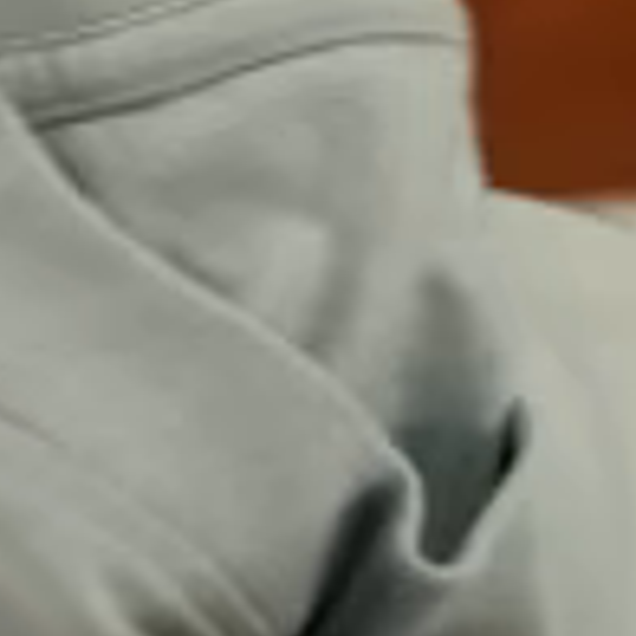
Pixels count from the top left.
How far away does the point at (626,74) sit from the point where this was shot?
Roughly 67 centimeters
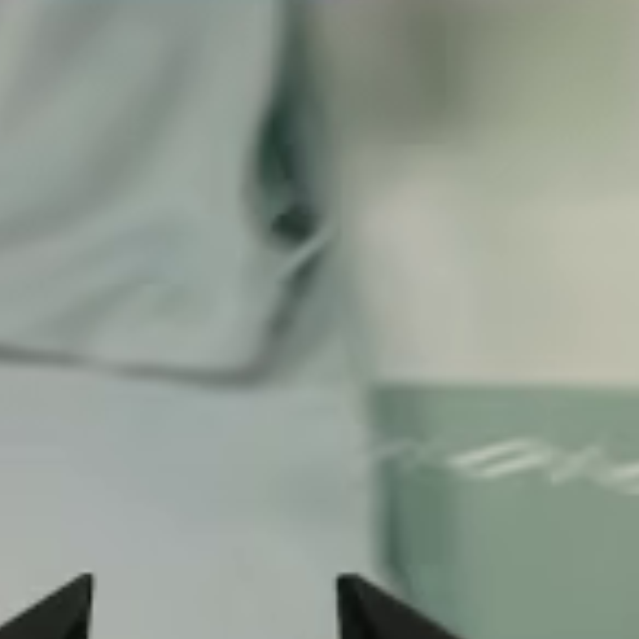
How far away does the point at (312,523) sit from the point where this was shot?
Roughly 27 centimeters
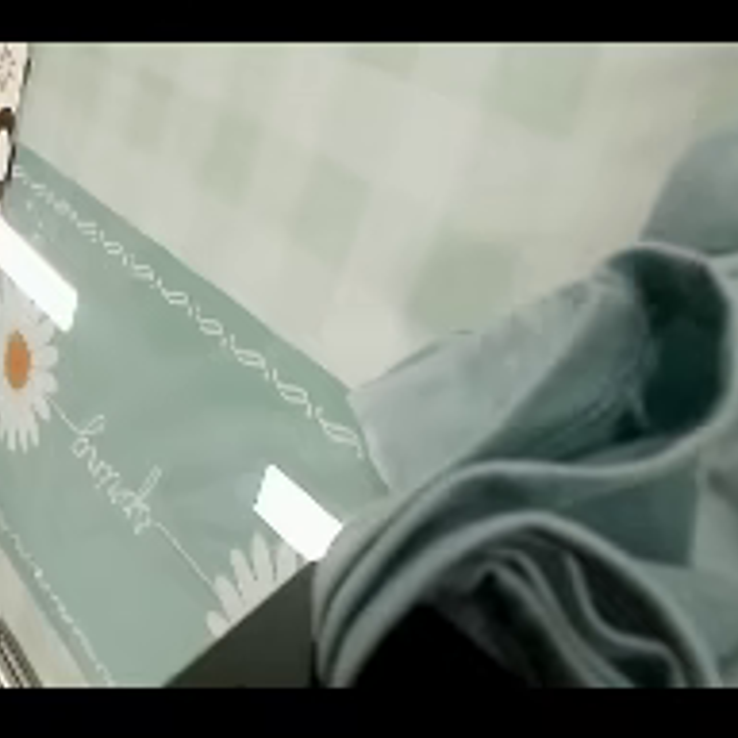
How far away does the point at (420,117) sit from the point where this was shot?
Roughly 35 centimeters
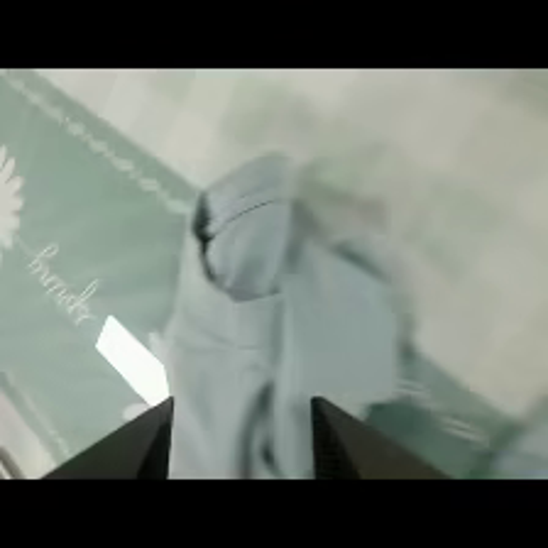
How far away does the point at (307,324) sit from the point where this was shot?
Roughly 34 centimeters
